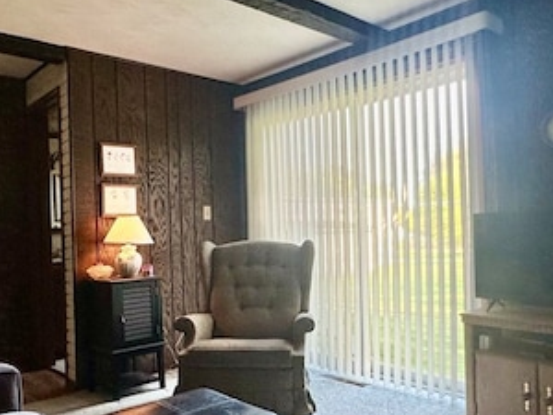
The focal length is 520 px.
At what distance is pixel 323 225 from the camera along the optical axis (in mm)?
3993

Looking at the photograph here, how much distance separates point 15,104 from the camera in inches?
173

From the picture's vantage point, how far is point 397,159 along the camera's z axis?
3549mm

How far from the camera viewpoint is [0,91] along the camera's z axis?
4328 mm

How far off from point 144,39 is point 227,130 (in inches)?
47.2

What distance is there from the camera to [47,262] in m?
4.35

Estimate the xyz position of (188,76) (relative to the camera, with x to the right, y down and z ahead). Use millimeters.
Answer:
(-750, -1065, 4440)

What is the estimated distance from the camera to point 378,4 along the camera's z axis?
331 centimetres

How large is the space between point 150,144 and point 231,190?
85 cm

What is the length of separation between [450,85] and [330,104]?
2.97 ft

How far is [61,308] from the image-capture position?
14.1 ft

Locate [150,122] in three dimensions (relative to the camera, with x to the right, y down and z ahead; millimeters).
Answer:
(-1018, -655, 4162)

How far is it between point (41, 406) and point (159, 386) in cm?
80

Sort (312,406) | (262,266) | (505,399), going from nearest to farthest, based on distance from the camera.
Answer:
(505,399) < (312,406) < (262,266)

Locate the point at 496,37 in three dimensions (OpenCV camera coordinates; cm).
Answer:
(123, -94, 323)

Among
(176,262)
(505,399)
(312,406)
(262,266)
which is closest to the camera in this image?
(505,399)

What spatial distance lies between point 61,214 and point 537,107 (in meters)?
3.19

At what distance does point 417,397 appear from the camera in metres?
3.28

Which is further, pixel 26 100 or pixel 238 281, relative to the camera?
pixel 26 100

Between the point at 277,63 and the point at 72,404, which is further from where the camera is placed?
the point at 277,63

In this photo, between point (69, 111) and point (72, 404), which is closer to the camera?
point (72, 404)

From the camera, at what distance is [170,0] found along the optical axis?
10.3ft

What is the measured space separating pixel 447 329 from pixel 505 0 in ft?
6.22
